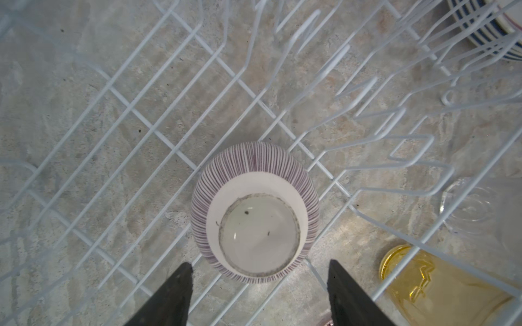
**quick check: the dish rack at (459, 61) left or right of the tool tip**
right

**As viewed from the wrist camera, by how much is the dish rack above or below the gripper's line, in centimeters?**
It's 9.5 centimeters up.

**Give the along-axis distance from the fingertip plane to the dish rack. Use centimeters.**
About 16.5 centimeters.

